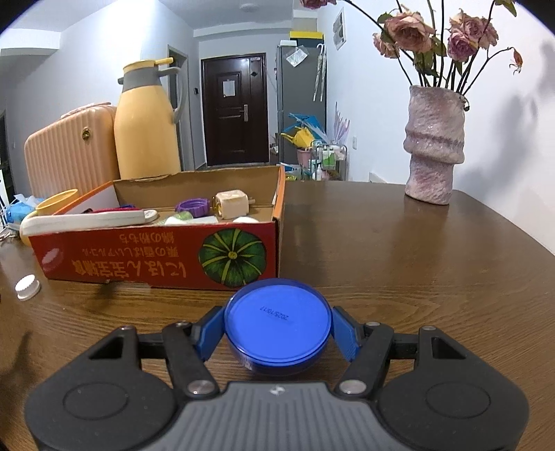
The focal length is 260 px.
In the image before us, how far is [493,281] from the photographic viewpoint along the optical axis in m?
0.228

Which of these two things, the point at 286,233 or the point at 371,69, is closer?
the point at 286,233

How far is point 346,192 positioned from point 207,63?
15.359 feet

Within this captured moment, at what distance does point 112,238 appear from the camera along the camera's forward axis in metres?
0.208

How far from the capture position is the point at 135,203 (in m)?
0.429

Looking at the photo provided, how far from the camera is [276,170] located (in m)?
0.398

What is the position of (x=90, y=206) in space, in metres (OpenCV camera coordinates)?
(-0.317, -0.074, 0.345)

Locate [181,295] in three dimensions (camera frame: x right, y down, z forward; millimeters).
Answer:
(-92, 43, 232)

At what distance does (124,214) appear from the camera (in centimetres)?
30.5

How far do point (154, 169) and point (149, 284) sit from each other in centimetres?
32.3

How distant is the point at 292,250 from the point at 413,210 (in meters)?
0.271

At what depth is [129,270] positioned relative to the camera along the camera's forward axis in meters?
0.228

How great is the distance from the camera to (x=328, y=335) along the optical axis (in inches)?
4.99

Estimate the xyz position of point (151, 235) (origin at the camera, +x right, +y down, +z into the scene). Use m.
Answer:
(-0.111, -0.013, 0.206)

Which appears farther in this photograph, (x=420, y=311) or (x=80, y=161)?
(x=80, y=161)

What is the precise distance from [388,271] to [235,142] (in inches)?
181.20

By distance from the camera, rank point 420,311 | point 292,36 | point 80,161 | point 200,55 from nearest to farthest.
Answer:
1. point 420,311
2. point 80,161
3. point 292,36
4. point 200,55

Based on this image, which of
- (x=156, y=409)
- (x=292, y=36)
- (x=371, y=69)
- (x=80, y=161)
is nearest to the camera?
(x=156, y=409)

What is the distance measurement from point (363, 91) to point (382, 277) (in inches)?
63.79

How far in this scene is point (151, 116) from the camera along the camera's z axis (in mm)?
413

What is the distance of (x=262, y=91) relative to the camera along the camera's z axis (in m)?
3.884

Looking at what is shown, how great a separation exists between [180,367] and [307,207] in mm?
384
